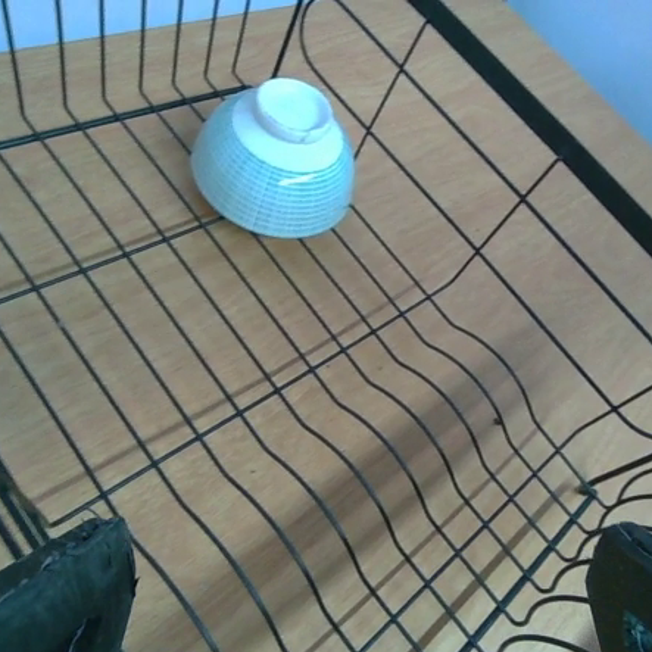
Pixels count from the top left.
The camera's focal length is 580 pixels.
How far should you strafe to line up with the bowl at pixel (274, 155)?
=> 5.4 centimeters to the left
How much further along its pointing direction must the tool tip go to reach the level of the bowl?
=> 28.9 centimeters
